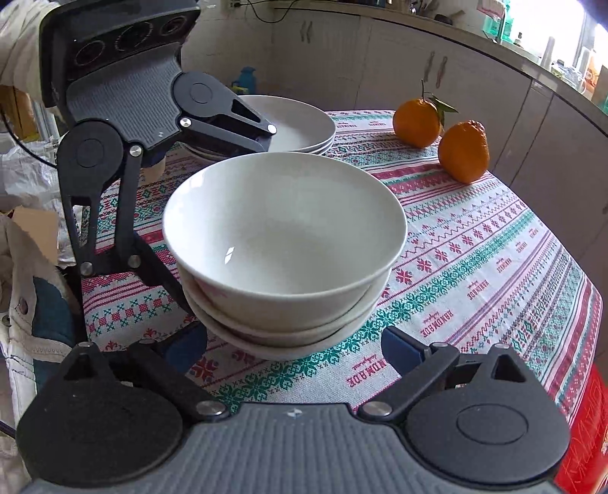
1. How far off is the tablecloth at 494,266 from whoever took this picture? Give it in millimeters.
Around 251 mm
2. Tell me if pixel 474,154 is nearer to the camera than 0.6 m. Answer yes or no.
Yes
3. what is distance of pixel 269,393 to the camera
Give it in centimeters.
Around 15.6 cm
